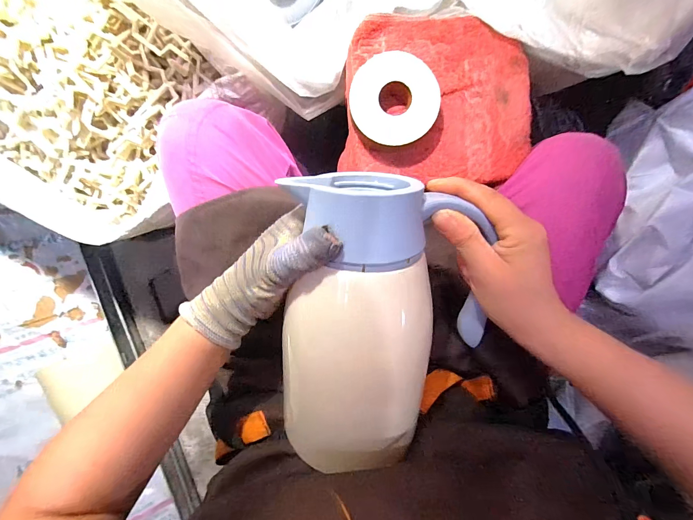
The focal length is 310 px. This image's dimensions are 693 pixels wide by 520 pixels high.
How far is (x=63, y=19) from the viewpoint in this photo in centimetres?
33.5

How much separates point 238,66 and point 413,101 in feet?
0.65

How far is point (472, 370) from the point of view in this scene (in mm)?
354

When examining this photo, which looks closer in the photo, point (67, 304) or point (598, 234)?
point (598, 234)

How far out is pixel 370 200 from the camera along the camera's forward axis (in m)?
0.20

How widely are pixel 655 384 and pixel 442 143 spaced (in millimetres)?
296

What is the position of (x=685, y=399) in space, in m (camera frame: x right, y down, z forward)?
(0.228, 0.094, 0.210)

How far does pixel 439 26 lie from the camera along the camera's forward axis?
0.37m

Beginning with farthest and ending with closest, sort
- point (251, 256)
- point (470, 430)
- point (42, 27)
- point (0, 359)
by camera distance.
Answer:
point (0, 359)
point (42, 27)
point (470, 430)
point (251, 256)

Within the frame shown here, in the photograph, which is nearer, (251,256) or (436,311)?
(251,256)

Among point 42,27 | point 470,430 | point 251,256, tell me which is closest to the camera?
point 251,256

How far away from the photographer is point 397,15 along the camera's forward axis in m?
0.37

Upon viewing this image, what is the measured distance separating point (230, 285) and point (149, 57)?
0.33m

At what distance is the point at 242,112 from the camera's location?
33.5cm

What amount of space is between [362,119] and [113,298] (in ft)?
1.68

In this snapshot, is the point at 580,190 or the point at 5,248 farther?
the point at 5,248

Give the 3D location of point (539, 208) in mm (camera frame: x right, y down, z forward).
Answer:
(208, -56, 337)

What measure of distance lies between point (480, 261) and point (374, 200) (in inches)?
3.65

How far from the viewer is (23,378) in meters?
0.57

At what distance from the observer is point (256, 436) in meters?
0.32

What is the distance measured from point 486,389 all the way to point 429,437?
108 mm

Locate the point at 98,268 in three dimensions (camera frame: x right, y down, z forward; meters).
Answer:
(-0.409, 0.013, 0.516)

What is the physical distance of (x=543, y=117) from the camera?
0.67 meters
